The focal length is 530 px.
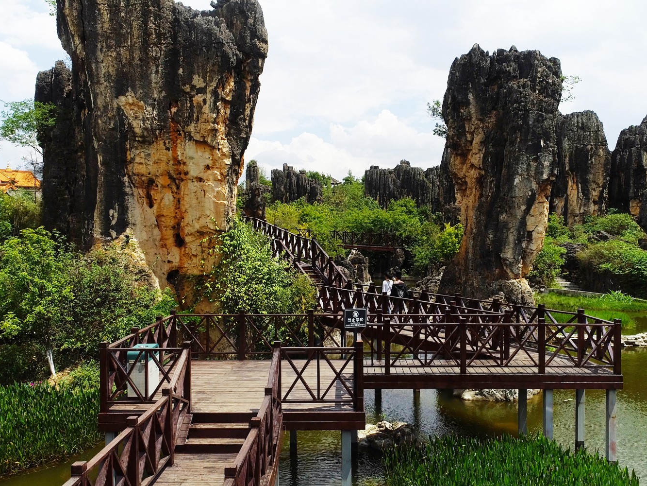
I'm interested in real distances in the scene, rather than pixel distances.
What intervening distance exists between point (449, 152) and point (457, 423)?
1914 cm

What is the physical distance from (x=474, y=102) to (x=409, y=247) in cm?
1666

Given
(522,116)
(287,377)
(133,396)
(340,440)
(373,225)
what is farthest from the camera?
(373,225)

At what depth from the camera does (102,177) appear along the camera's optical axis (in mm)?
15326

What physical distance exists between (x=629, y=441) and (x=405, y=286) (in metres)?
6.57

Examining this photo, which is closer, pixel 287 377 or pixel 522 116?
pixel 287 377

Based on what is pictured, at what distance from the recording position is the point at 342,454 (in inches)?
333

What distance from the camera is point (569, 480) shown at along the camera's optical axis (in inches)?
291

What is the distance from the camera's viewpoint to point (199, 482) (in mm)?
6371

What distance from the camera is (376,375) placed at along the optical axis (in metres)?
9.60

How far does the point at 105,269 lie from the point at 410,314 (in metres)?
8.09

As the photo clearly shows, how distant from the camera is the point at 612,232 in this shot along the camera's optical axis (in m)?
41.0

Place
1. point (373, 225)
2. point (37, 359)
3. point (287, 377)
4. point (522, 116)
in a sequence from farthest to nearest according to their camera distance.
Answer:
point (373, 225)
point (522, 116)
point (37, 359)
point (287, 377)

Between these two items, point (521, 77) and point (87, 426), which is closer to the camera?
point (87, 426)

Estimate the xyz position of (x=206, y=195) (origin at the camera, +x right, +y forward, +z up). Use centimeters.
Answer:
(-341, 1577, 140)

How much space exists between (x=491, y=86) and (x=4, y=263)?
68.5ft

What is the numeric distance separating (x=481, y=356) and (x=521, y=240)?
14.1 metres

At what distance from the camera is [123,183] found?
15.4 meters

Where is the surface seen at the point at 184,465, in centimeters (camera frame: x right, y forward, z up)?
(-177, 689, -284)

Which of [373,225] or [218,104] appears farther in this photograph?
[373,225]

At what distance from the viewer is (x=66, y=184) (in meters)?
18.8

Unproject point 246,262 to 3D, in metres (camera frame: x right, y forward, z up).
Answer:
(-2.19, 15.32, -0.56)

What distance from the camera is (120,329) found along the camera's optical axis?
13357 mm
